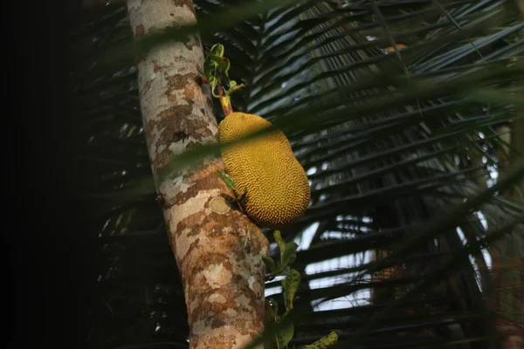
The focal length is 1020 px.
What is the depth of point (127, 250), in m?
3.899
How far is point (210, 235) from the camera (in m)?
2.748
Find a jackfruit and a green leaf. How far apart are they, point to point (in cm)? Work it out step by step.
Jackfruit: pixel (264, 171), depth ~ 298.4 cm
Green leaf: pixel (291, 288), depth ~ 292.6 cm
Offset in the image plane ~ 34.3 cm
Depth offset = 298.4 - 292.6 = 5.8 cm
Distance = sqrt(offset in the image plane**2 + depth offset**2) = sqrt(34.3**2 + 5.8**2) = 34.8 cm
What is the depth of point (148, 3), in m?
3.236
